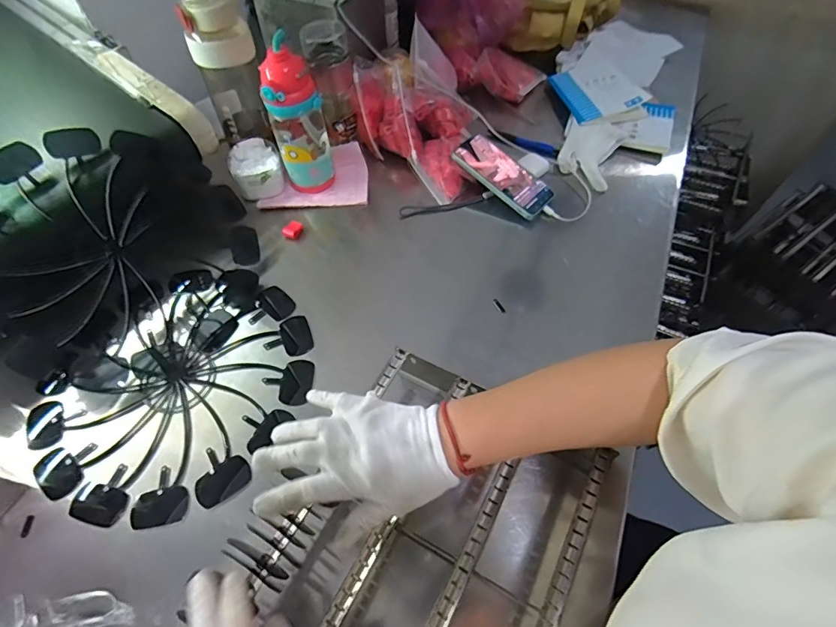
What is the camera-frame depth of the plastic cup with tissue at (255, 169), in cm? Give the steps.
Edges: (247, 139), (264, 199)
Real span across the line of sight: about 9.9 cm
Span in pixels = sqrt((264 - 247)^2 + (199 - 139)^2) = 62 px
Focal length: about 450 px
Distance = focal length * real span / span in pixels = 450 * 9.9 / 62 = 71.9 cm
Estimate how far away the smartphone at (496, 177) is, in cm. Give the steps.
Edges: (461, 143), (544, 209)
Real span across the line of sight: about 16.2 cm
Span in pixels = sqrt((544 - 461)^2 + (209 - 143)^2) = 106 px
Distance = focal length * real span / span in pixels = 450 * 16.2 / 106 = 68.8 cm
